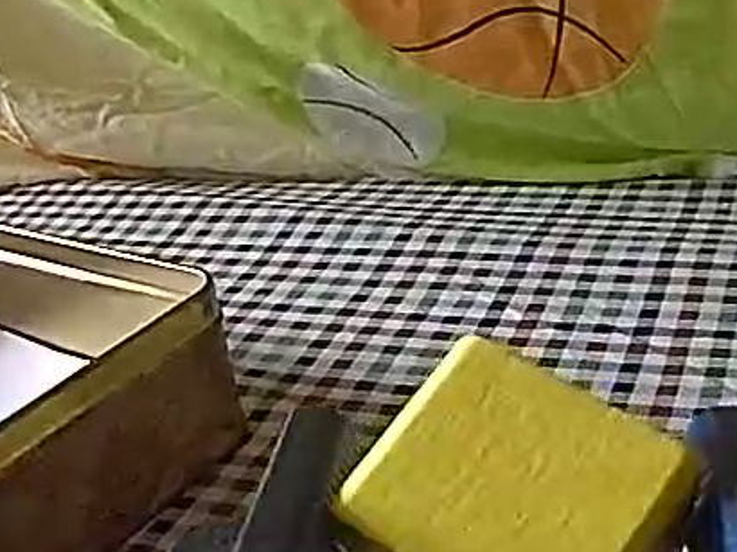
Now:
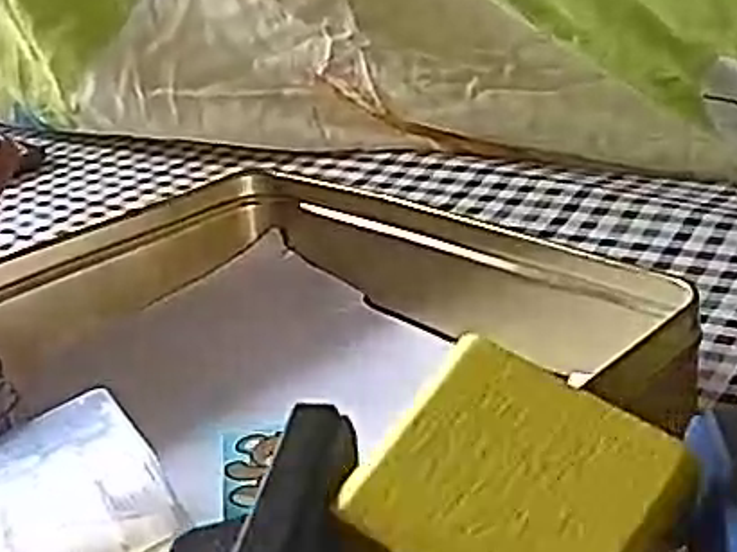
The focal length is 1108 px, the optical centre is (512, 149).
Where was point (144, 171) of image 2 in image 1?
out of view
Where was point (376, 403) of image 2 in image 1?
out of view
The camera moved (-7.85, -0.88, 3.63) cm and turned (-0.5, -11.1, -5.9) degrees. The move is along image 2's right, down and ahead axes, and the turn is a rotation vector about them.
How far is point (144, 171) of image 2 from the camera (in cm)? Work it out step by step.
In image 1: out of view, so can't triangulate
Depth: about 56.5 cm
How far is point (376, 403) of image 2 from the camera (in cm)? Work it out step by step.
In image 1: out of view, so can't triangulate
Depth: about 32.5 cm
